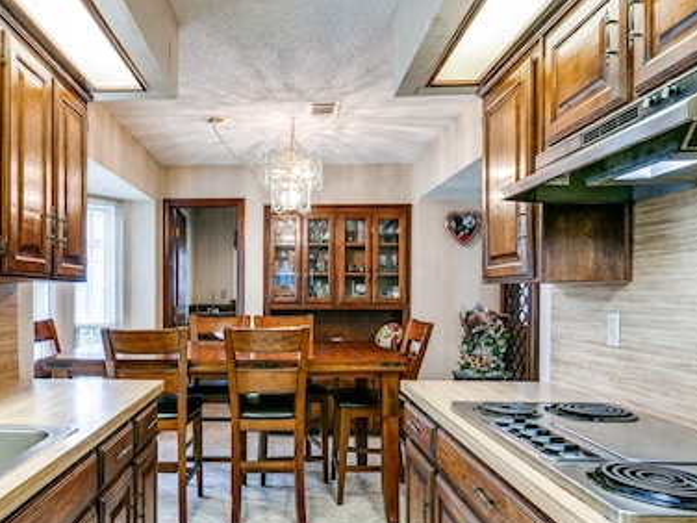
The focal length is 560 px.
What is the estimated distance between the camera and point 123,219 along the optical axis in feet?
16.6

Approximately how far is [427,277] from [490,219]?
10.5ft

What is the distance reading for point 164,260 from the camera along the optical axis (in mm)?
5167

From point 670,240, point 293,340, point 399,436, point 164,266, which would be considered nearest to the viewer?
point 670,240

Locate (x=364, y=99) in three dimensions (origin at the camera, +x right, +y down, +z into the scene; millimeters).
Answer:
(79, -1046, 3734)

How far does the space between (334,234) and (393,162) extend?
2.95ft

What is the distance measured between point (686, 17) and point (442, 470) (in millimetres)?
1306

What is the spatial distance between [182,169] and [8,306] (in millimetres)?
3400

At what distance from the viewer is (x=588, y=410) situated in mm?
1757

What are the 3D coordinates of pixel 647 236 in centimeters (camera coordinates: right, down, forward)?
(91, -7, 191)

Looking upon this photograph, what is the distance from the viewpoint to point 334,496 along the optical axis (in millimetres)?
3321

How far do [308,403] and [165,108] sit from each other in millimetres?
2218

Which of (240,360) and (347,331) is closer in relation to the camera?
(240,360)

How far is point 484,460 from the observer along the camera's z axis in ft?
4.68

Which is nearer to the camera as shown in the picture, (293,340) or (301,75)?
(293,340)

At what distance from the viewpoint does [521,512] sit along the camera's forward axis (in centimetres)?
122

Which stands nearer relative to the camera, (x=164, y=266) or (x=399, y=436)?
(x=399, y=436)

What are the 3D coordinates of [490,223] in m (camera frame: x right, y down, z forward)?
(0.55, -0.15, 2.35)

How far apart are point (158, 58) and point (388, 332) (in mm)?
3031

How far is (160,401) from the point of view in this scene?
9.97 ft

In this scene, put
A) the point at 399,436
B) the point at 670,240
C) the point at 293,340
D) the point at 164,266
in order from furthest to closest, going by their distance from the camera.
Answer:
the point at 164,266
the point at 399,436
the point at 293,340
the point at 670,240

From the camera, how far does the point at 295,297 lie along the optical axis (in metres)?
5.46

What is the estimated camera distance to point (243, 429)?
2832 millimetres
